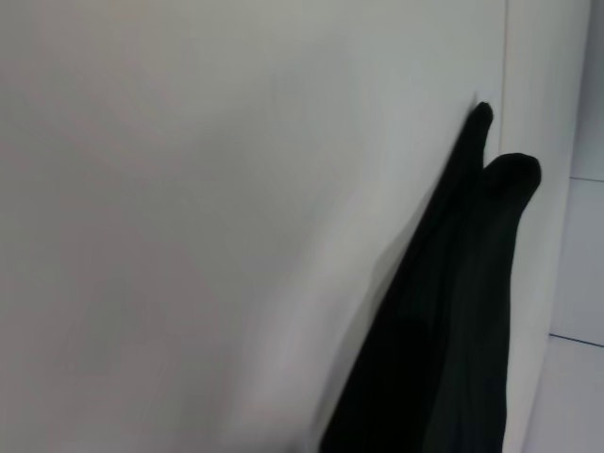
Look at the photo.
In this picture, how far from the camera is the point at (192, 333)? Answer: 4.8 inches
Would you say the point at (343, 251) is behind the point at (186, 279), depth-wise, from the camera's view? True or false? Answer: True
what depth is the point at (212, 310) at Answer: 5.0 inches
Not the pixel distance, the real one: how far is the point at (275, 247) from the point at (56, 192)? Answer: 2.7 inches
